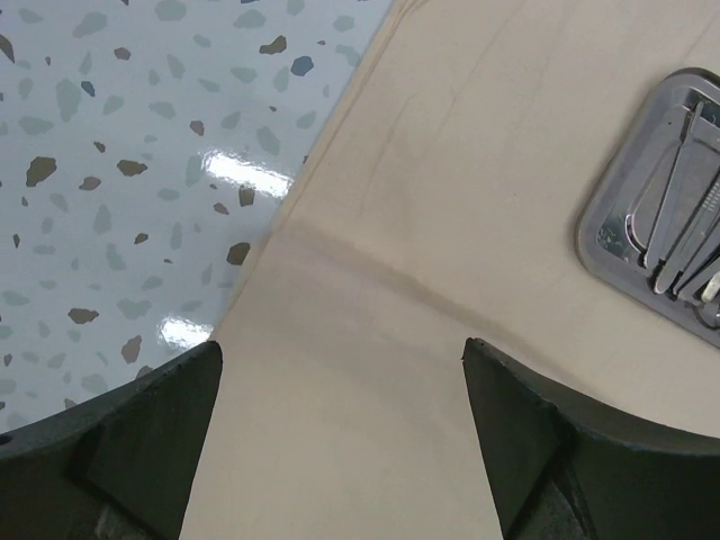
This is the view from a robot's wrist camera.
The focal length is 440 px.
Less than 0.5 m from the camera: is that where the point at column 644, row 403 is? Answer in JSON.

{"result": true}

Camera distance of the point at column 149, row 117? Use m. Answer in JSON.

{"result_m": 0.292}

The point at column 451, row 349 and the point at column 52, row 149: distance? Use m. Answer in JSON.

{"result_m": 0.308}

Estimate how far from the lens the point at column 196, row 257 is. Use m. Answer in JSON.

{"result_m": 0.304}

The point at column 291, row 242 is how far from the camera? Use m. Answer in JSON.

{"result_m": 0.308}

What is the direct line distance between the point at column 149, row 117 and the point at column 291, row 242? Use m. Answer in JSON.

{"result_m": 0.126}

